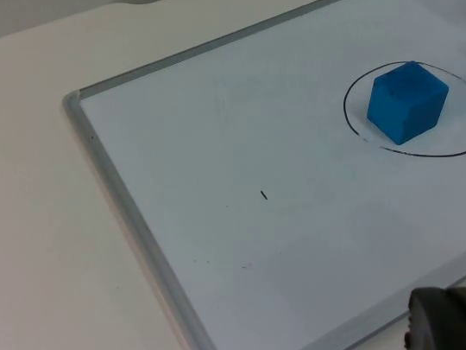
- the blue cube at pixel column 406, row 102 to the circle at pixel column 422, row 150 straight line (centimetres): 6
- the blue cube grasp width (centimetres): 7
